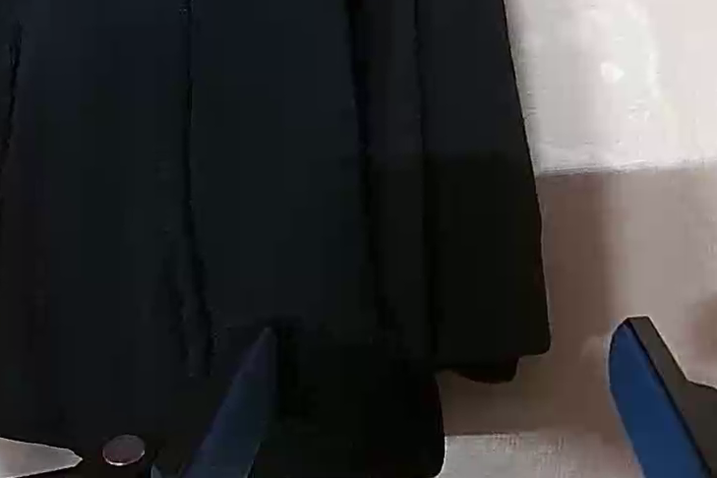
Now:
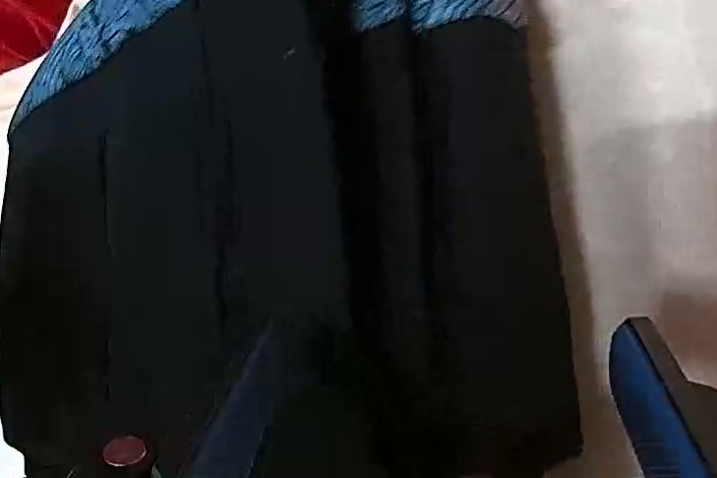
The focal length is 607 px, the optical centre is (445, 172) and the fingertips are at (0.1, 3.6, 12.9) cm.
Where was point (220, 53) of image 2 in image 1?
out of view
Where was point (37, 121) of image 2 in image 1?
out of view
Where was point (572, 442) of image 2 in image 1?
[543, 346]
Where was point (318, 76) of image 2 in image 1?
out of view
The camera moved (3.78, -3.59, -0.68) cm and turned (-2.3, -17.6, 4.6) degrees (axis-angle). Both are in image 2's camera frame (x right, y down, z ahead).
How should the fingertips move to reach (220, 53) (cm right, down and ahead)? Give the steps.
Same point in image 1: out of view, so can't triangulate
Depth: about 15.2 cm
Right of the camera: about -6.0 cm
Down from the camera: about -3.2 cm
From the fingertips = (right, down, depth) - fingertips = (-6.0, -3.2, 15.2) - (0.1, 3.6, 12.9) = (-6.1, -6.8, 2.3) cm
Between the fingers? no
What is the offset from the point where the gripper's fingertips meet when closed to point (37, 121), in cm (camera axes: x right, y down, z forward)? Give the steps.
Same point in image 1: out of view, so can't triangulate
Depth: about 21.7 cm
Right of the camera: about -17.5 cm
Down from the camera: about -2.2 cm
From the fingertips = (right, down, depth) - fingertips = (-17.5, -2.2, 21.7) - (0.1, 3.6, 12.9) = (-17.6, -5.8, 8.8) cm
Between the fingers? no
